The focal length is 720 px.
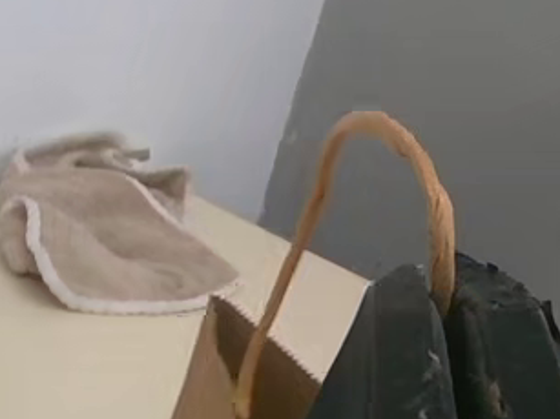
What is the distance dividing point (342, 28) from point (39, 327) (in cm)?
63.8

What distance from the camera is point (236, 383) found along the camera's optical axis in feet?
0.493

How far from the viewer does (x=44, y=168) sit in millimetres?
643

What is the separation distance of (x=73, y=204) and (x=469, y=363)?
0.573m

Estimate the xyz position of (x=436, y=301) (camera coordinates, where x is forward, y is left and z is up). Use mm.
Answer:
(82, -18, -11)

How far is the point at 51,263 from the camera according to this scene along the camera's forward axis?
1.797 ft

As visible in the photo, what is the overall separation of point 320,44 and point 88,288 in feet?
1.895

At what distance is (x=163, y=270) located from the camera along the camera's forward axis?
2.010ft

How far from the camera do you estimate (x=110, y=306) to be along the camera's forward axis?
1.810 feet

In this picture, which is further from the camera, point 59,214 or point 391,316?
point 59,214

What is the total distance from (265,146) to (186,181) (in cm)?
28.6

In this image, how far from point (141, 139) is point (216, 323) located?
2.161ft

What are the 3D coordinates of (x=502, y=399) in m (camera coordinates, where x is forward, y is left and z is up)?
(0.062, -0.020, -0.017)

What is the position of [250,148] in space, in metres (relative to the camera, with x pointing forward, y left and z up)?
(0.999, 0.037, 0.083)

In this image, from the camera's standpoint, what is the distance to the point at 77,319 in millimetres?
535

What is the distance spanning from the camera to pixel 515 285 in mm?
81

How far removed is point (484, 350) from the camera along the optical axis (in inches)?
2.70

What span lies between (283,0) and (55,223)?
47.2cm

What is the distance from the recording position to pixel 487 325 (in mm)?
72
